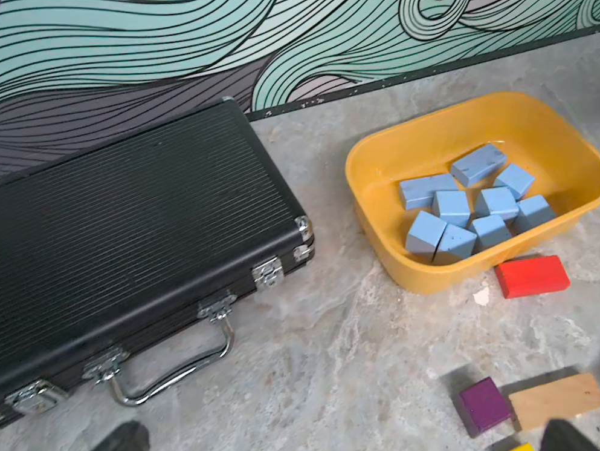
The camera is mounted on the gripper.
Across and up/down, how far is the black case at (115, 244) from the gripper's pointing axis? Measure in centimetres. left: 19.8 / down: 10.3
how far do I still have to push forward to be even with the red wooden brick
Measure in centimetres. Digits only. 25.3
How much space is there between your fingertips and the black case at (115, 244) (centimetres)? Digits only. 32.7
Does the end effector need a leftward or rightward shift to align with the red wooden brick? right
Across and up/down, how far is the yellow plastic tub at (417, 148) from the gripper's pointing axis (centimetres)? right: 8.5 / down: 7.2
